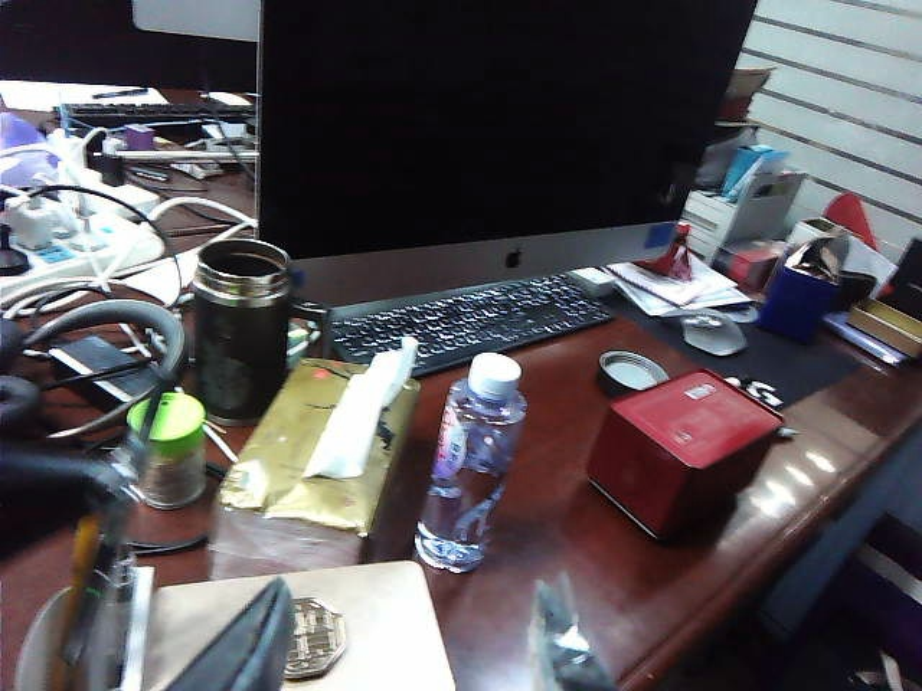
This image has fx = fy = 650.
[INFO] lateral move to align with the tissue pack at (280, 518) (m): 0.118 to the left
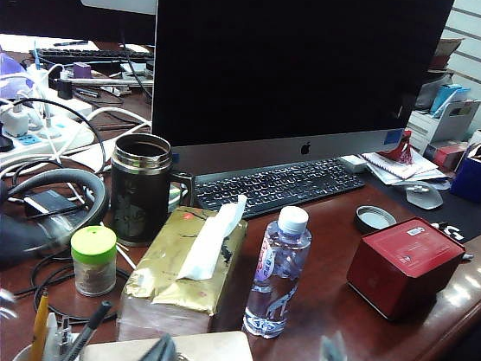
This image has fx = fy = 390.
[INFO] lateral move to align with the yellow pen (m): 0.193 to the left
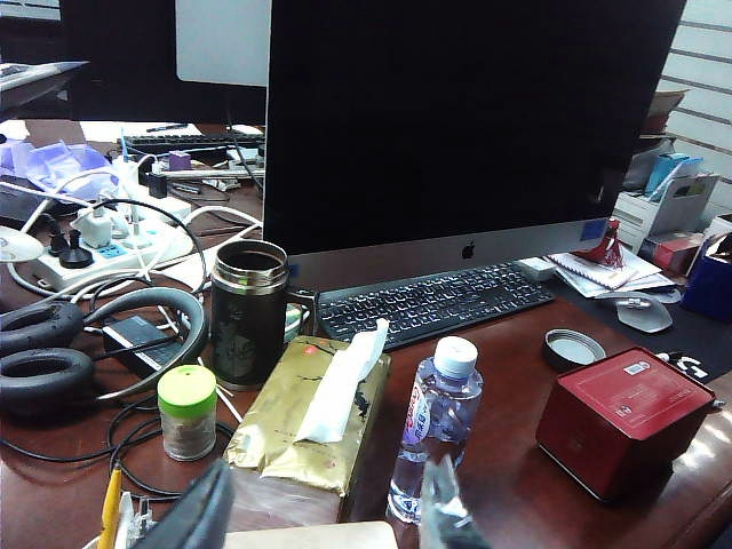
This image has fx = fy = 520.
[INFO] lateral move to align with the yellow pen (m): 0.150 to the left
